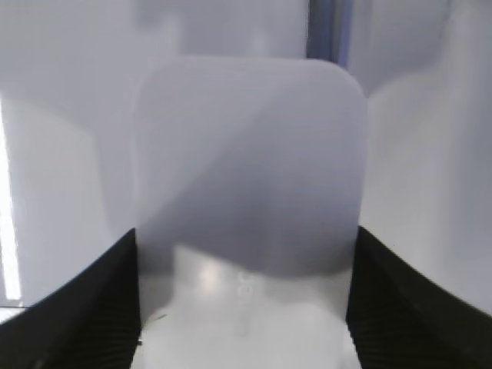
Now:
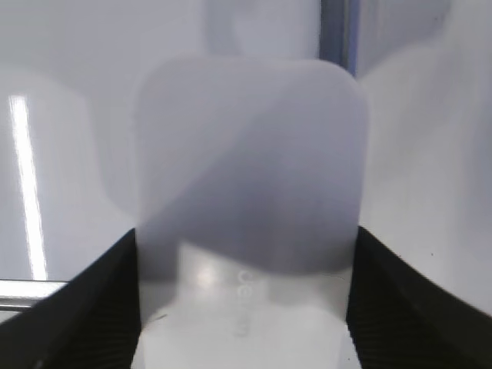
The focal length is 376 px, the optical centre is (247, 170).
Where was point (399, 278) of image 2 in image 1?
on the gripper
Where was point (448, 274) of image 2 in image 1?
hidden
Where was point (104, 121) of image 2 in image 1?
[64, 132]
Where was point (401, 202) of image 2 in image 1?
[389, 225]
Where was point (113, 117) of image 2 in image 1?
[74, 128]
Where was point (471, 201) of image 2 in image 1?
[462, 225]
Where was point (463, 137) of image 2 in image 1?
[456, 157]
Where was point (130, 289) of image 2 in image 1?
on the gripper
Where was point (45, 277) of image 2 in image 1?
out of view
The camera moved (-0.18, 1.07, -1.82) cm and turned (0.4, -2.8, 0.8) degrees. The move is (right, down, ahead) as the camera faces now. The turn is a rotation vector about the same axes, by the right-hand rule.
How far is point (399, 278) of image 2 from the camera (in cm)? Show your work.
Match in image 1: it moves with the camera, so can't triangulate
Depth by eye ~ 8.7 cm
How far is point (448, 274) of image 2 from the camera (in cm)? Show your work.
Match in image 1: hidden, so can't triangulate
Depth by eye ~ 21.9 cm
